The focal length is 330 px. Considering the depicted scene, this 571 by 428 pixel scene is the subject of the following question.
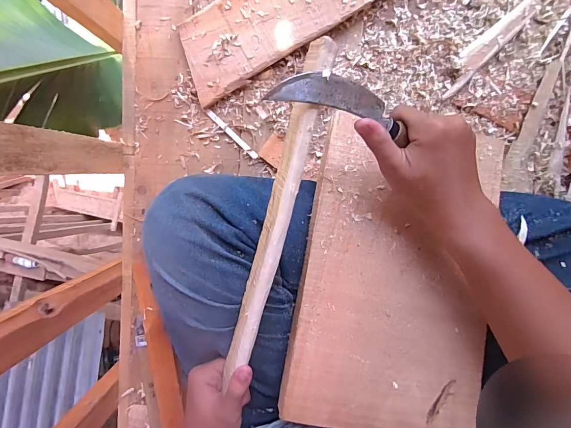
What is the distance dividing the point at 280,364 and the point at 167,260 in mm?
168

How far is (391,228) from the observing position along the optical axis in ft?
1.152

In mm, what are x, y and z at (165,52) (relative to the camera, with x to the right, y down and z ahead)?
(-186, -253, 501)

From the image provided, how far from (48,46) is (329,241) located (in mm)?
900

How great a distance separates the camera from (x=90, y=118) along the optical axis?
102.1 cm

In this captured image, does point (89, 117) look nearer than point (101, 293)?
No

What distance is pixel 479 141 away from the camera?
373mm

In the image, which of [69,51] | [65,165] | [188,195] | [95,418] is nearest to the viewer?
[188,195]

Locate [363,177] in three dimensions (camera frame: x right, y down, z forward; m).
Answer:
(0.083, -0.040, 0.352)

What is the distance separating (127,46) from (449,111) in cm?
51.3

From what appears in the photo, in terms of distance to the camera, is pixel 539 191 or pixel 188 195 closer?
pixel 188 195

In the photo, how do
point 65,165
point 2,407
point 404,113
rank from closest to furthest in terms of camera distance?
point 404,113, point 65,165, point 2,407

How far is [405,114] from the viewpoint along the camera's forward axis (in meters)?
0.277

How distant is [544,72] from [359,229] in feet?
1.322

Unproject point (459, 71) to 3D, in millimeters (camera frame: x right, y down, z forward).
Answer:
(258, -213, 485)

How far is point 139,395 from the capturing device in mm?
595

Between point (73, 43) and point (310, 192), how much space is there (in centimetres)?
90.4

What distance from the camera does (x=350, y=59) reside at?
49.7 cm

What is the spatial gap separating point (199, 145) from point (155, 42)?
0.171 metres

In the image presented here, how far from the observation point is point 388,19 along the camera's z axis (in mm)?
494

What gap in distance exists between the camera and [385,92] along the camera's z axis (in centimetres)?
51.0

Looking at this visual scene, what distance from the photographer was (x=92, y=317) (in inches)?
57.22
